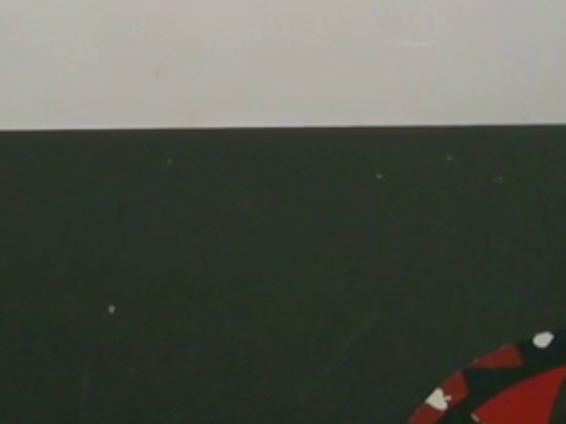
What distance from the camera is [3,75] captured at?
586 millimetres

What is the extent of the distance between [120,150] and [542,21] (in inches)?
13.64

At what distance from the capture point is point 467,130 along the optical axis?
69.2 centimetres

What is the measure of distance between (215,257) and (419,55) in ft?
0.781

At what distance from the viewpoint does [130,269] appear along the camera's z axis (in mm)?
532

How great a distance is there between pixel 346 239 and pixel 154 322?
156 mm

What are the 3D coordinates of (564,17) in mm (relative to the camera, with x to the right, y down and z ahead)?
(218, -153, 639)

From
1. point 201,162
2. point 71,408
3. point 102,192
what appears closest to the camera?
point 71,408

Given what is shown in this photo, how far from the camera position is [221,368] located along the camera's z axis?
48.6 centimetres

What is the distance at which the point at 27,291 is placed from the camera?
0.506m

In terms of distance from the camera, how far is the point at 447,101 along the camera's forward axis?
67.8 cm

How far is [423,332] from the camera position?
0.529 m

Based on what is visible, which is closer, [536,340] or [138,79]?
[536,340]

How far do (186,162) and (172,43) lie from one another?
0.307ft

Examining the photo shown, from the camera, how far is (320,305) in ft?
1.745

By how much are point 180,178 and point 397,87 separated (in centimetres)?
19.5

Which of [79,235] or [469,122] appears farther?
[469,122]

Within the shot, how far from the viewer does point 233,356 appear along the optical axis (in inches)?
19.46

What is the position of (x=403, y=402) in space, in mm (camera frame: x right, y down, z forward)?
(69, 111, 487)

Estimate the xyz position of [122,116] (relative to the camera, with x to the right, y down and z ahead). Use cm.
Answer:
(-13.1, -7.8, 63.3)

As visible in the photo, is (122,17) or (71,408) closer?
(71,408)

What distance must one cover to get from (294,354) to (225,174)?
6.65 inches

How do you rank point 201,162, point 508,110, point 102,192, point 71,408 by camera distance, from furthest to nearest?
point 508,110
point 201,162
point 102,192
point 71,408
